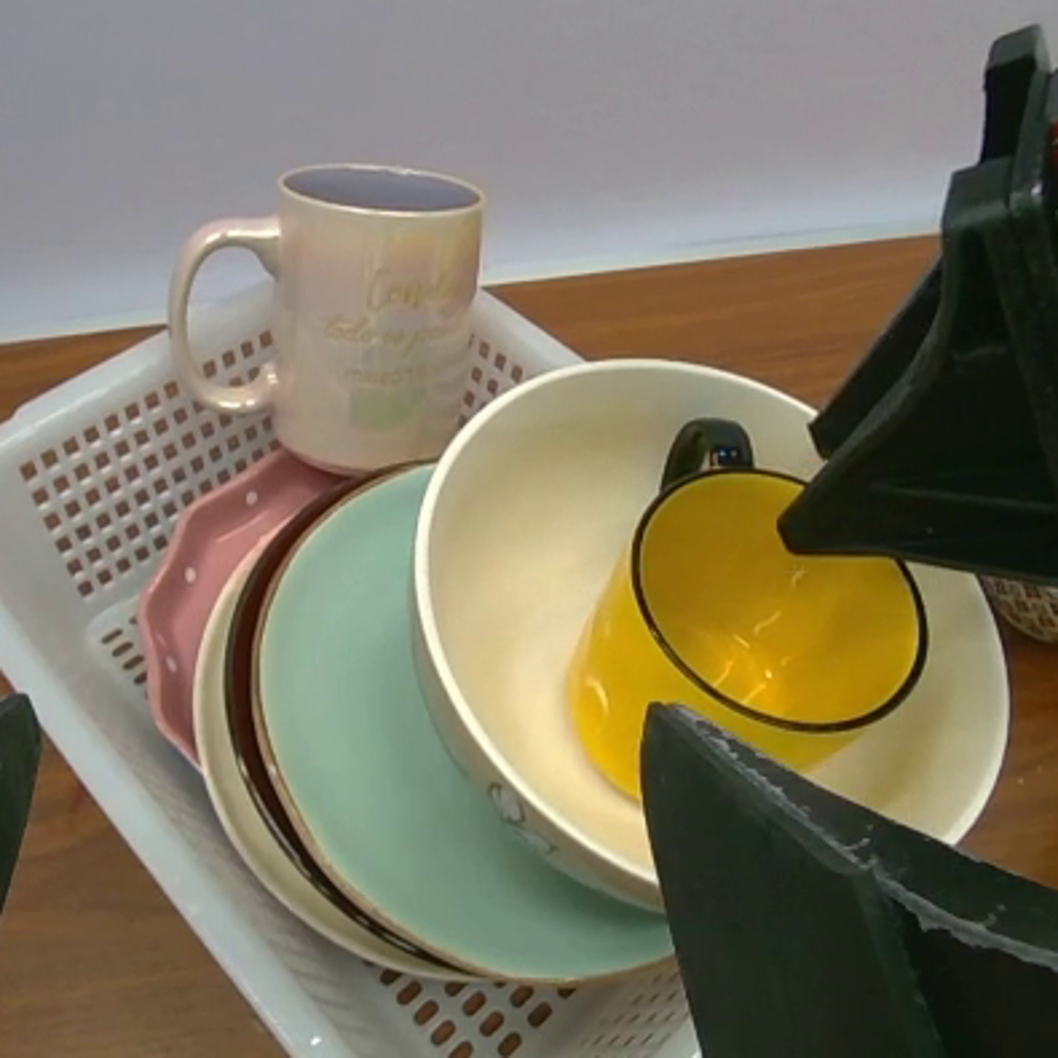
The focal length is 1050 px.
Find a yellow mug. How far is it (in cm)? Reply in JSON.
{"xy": [783, 644], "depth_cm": 35.4}
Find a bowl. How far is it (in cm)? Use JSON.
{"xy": [545, 483], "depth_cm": 36.2}
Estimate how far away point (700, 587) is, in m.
0.356
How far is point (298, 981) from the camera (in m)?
0.304
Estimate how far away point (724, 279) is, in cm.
65.1
